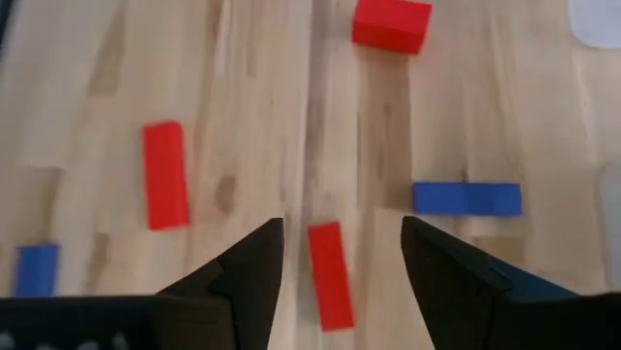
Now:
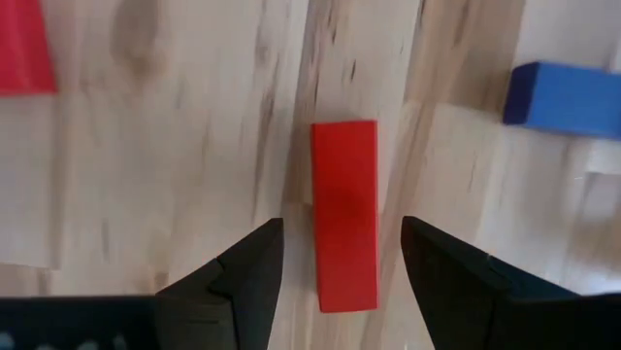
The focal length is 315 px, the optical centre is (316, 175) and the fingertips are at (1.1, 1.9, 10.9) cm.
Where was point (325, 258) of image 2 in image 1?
[321, 298]
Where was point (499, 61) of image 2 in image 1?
[404, 183]
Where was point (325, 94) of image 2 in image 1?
[315, 210]
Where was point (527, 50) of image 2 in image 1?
[417, 176]
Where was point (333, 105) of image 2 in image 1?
[319, 215]
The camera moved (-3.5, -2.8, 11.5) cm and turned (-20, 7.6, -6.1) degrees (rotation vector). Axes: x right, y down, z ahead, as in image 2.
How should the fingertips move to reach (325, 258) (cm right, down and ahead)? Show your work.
Same point in image 1: (321, 298)
Lens distortion: small
Without the rotation = (321, 298) rotated by (20, -7.6, 6.1) degrees = (273, 181)
Parallax in y = 181 - 258 = -77 px
Pixels from centre = 181 - 175 = 6 px
Depth = (focal length × move down - pixels from centre × move ahead) / parallax = (315 × (-2.8) - 6 × 11.5) / (-77) = (-882 - 69) / (-77) = -951 / (-77) = 12.4 cm
Right of the camera = (x - centre x) × depth / focal length = (325 - 316) × 12.4 / 315 = 0.4 cm
Down from the camera = (y - centre y) × depth / focal length = (258 - 175) × 12.4 / 315 = 3.3 cm
From the fingertips = (right, down, depth) - fingertips = (0.4, 3.3, 12.4) - (1.1, 1.9, 10.9) = (-0.7, 1.4, 1.5) cm
Would the fingertips close on that exact spot? no
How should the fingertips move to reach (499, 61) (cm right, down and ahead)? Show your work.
Same point in image 1: (404, 183)
Lens distortion: small
Without the rotation = (404, 183) rotated by (20, -7.6, 6.1) degrees = (368, 78)
Parallax in x = 368 - 499 = -131 px
Pixels from centre = 368 - 316 = 52 px
Depth = (focal length × move right - pixels from centre × move ahead) / parallax = (315 × (-3.5) - 52 × 11.5) / (-131) = (-1102.5 - 598) / (-131) = -1700.5 / (-131) = 13.0 cm
Right of the camera = (x - centre x) × depth / focal length = (499 - 316) × 13.0 / 315 = 7.6 cm
Down from the camera = (y - centre y) × depth / focal length = (61 - 175) × 13.0 / 315 = -4.7 cm
From the fingertips = (right, down, depth) - fingertips = (7.6, -4.7, 13.0) - (1.1, 1.9, 10.9) = (6.5, -6.6, 2.1) cm
Would the fingertips close on that exact spot? no
